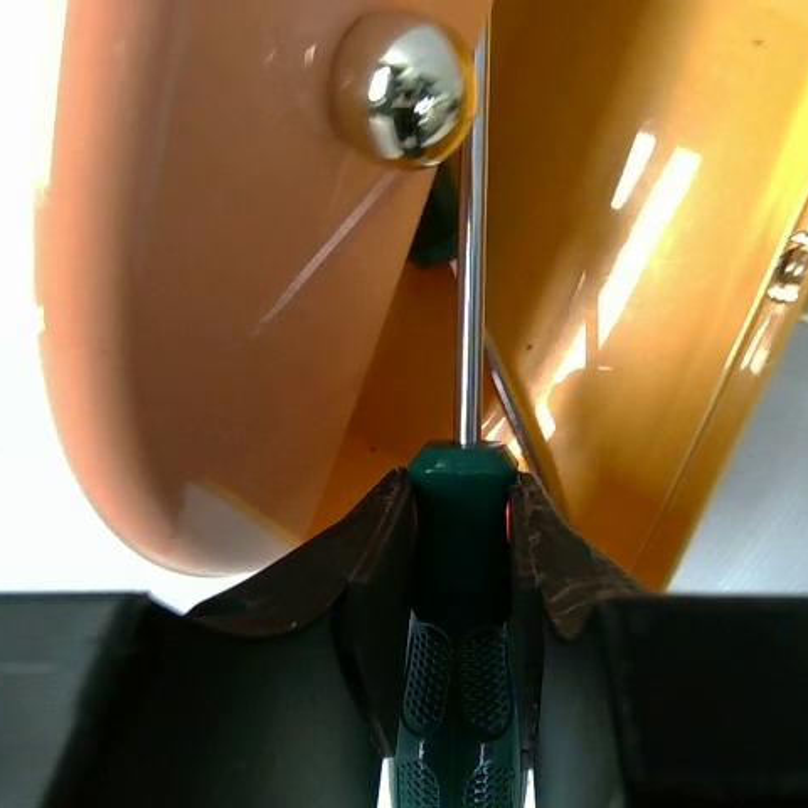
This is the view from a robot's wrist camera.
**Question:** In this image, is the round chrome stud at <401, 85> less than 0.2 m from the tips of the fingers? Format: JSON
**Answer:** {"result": true}

